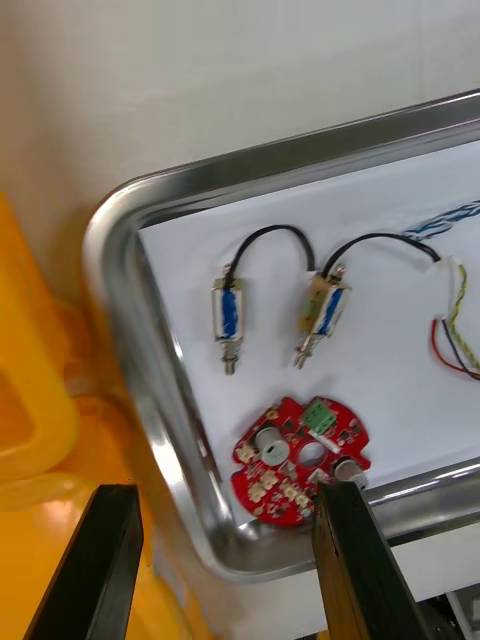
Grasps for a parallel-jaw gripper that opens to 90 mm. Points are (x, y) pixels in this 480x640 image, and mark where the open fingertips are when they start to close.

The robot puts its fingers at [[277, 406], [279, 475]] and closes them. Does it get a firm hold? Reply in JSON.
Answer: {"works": true}

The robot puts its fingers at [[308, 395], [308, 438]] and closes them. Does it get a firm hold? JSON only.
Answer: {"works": false, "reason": "misses"}

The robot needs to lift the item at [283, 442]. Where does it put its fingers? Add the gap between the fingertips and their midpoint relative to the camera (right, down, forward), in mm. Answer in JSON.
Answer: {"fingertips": [[265, 468], [270, 418]], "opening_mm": 39, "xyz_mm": [21, 76, 223]}

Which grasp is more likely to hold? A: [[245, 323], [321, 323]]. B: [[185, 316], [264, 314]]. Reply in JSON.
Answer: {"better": "B", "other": "misses"}

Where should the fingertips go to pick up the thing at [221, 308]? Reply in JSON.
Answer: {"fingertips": [[189, 311], [259, 312]]}

